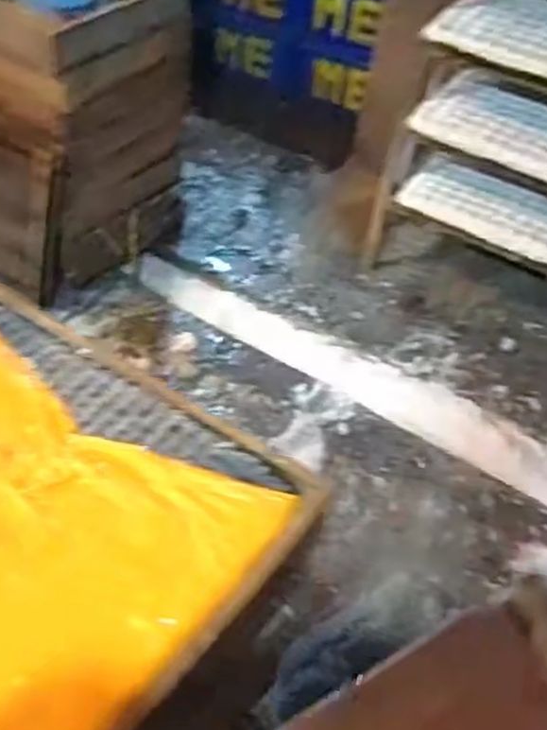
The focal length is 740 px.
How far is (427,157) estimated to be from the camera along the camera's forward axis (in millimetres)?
2553

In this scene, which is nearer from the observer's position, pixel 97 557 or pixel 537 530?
pixel 97 557

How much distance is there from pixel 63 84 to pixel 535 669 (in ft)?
6.218

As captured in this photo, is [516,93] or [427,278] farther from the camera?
[427,278]

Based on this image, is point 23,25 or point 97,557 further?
point 23,25

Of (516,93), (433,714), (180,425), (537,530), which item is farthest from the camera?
(516,93)

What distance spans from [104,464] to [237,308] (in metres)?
1.814

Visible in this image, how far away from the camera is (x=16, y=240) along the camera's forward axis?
222.0cm

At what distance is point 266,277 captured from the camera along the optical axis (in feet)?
8.732

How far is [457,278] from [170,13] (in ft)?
4.043

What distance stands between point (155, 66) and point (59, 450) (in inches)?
71.24

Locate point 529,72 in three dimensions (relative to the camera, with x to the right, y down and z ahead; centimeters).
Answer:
(62.7, -71.8, 215.1)

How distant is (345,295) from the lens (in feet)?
8.634

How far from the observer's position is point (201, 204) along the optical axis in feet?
9.340

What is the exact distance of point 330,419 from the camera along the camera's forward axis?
220.7 centimetres

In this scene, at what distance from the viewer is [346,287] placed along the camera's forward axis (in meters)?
2.662

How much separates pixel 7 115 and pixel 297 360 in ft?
3.739

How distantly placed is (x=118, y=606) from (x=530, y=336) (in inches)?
86.18

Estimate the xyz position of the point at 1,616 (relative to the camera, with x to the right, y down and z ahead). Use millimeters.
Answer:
(-254, 235, 638)

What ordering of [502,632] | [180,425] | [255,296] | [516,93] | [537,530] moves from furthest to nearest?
[255,296], [516,93], [537,530], [180,425], [502,632]

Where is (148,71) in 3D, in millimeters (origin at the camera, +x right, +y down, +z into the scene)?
(-384, -840, 2295)

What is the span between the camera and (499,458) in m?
2.125

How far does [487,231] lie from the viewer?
237.4cm
